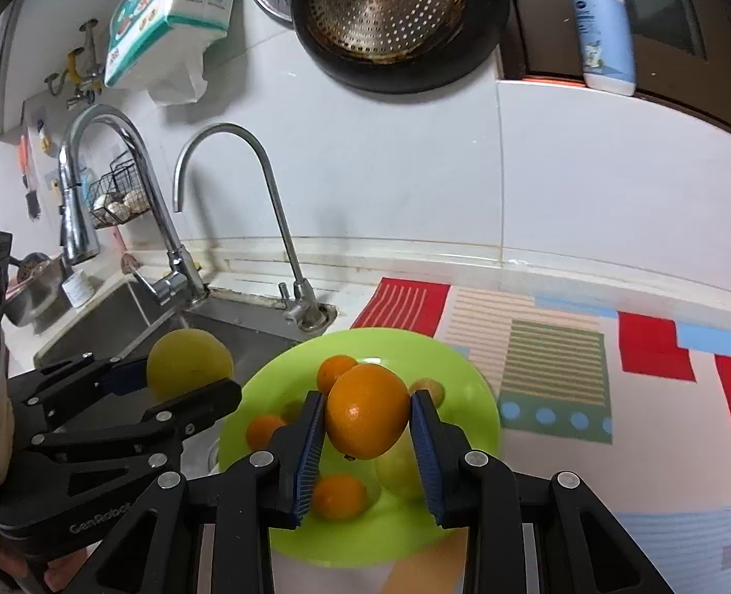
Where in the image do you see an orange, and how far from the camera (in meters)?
(367, 409), 0.105 meters

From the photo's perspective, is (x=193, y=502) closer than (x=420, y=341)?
Yes

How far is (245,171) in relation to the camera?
0.439m

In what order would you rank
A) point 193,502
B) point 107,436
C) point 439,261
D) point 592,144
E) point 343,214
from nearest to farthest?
point 193,502 → point 107,436 → point 592,144 → point 439,261 → point 343,214

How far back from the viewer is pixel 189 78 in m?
0.307

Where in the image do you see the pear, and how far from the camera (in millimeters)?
[189, 363], 140 millimeters

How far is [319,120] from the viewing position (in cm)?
34.4

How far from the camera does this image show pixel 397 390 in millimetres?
111

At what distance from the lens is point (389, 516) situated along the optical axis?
16.8 cm

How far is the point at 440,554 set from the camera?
0.480 feet

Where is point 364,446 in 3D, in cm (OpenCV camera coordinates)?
(-0.1, 5.3, 10.3)

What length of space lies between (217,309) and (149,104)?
0.453 metres

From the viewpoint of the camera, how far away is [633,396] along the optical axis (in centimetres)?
20.3

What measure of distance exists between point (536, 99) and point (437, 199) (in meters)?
0.163

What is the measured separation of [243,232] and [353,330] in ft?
1.058

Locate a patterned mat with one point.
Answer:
(594,360)

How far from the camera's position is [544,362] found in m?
0.264

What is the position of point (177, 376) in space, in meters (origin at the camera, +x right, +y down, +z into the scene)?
(-0.095, 0.039, 0.136)

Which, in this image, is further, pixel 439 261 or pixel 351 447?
pixel 439 261

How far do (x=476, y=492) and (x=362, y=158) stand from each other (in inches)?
14.22
